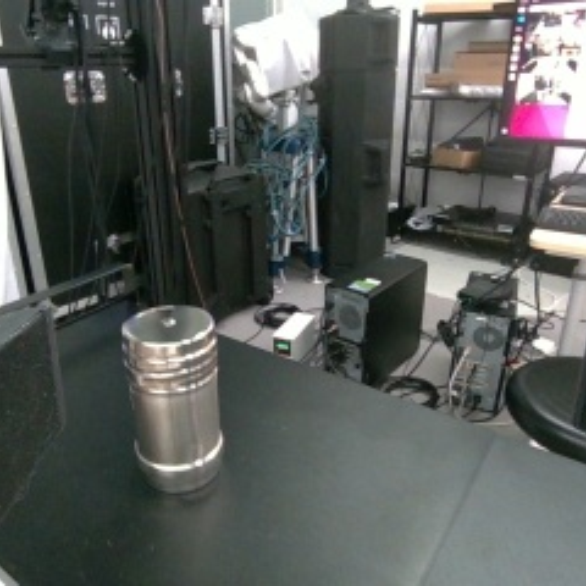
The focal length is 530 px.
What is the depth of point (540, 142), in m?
1.405
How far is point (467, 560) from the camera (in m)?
0.212
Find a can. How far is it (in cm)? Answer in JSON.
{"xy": [172, 396], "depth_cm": 22.7}
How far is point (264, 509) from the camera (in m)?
0.238
